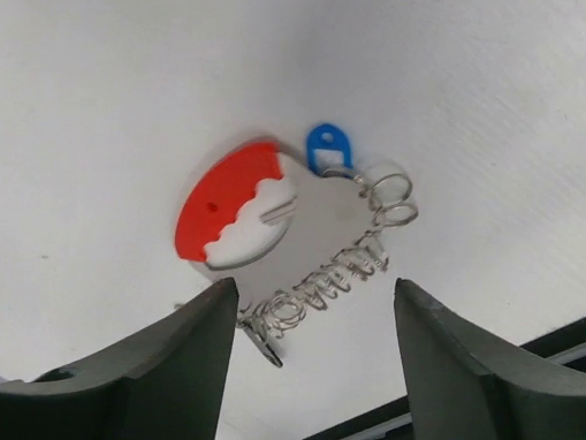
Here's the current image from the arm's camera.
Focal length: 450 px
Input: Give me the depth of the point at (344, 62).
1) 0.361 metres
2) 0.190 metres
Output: 2
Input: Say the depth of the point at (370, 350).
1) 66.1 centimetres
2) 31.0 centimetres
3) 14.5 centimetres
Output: 2
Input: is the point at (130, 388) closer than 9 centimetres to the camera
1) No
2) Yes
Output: 2
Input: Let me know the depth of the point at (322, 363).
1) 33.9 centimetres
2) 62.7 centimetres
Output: 1
